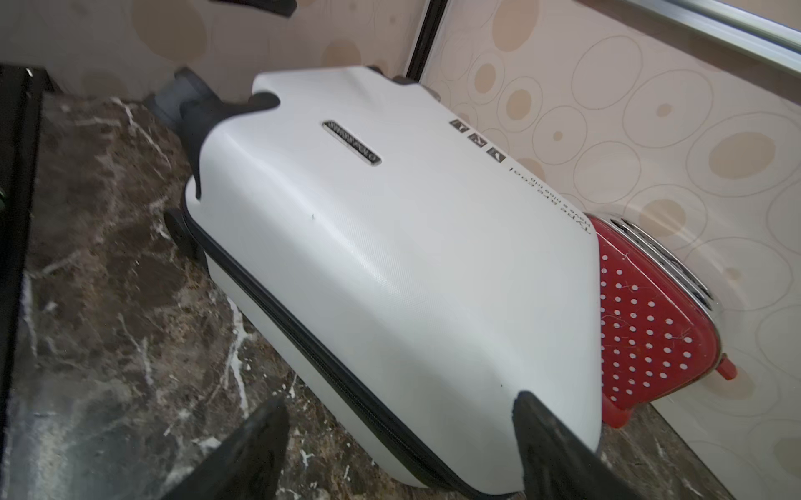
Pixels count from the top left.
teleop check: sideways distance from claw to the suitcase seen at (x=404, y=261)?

right by 2 millimeters

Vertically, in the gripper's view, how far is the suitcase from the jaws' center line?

up by 5 millimeters

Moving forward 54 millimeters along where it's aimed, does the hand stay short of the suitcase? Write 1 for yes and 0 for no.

1

